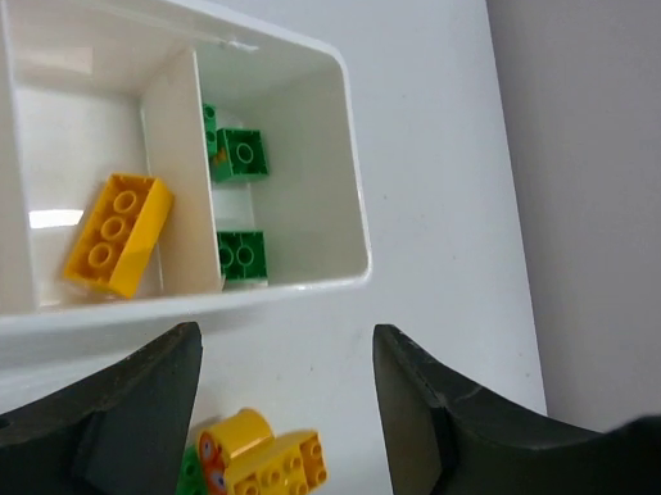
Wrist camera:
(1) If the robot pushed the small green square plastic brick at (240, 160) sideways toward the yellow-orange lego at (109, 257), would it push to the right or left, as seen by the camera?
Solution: left
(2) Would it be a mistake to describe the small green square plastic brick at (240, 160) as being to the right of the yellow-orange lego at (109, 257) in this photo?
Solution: no
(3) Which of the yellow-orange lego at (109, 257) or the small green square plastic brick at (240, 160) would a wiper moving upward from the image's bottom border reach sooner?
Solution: the yellow-orange lego
